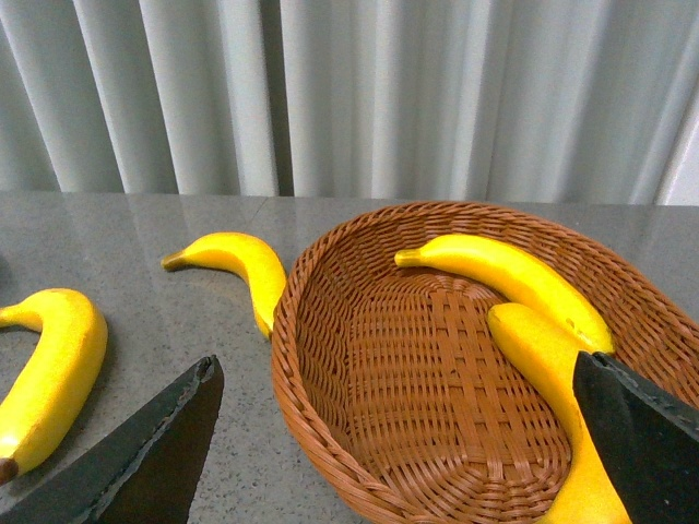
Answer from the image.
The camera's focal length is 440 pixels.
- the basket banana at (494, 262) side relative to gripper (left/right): Right.
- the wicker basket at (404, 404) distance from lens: 0.278 m.
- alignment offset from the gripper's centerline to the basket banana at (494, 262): Right: 0.114 m, down: 0.113 m.
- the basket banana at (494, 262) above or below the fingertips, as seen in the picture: Above.
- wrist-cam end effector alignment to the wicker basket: Right: 0.026 m, down: 0.145 m.
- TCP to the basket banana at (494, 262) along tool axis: 0.248 m.
